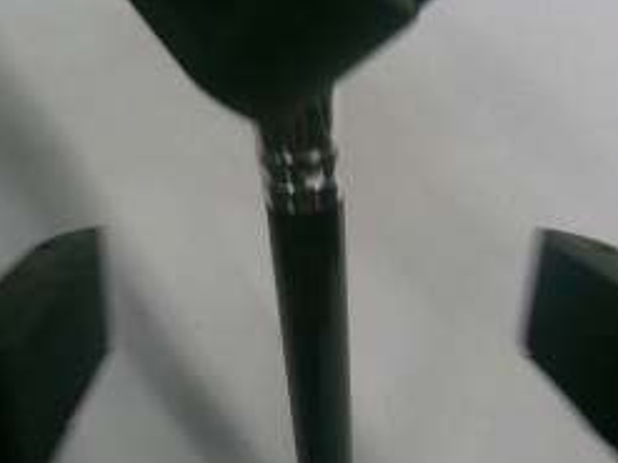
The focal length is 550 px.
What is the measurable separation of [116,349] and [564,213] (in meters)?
0.16

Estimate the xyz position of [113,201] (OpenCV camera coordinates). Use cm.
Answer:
(-6.7, -1.0, 18.3)

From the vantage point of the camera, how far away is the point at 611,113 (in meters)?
0.23

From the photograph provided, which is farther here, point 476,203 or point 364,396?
point 476,203

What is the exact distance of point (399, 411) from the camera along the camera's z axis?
0.16 metres

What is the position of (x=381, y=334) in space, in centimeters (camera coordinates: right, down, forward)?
(2.2, 3.2, 17.4)

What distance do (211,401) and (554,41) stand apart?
214mm

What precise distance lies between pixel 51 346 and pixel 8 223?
4.82 inches

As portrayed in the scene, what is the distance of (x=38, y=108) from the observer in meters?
0.20

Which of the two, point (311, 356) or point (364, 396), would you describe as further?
point (364, 396)

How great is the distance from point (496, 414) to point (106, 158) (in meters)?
0.15

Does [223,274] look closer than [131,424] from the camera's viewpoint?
No

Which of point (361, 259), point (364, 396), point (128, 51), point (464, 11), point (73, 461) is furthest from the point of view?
point (464, 11)

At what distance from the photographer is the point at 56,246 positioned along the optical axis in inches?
3.47

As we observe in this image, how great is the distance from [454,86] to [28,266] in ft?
0.63

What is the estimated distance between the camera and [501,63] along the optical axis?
0.24 m

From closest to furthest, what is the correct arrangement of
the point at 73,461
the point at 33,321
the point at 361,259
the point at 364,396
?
the point at 33,321 < the point at 73,461 < the point at 364,396 < the point at 361,259

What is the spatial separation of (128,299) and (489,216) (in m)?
0.13

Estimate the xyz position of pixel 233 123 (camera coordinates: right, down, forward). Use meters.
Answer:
(-0.029, -0.041, 0.205)

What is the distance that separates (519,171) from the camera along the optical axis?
0.21 metres

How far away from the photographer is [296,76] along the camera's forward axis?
0.174 feet

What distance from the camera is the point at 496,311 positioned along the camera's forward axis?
0.604ft

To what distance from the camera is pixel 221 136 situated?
0.662 feet
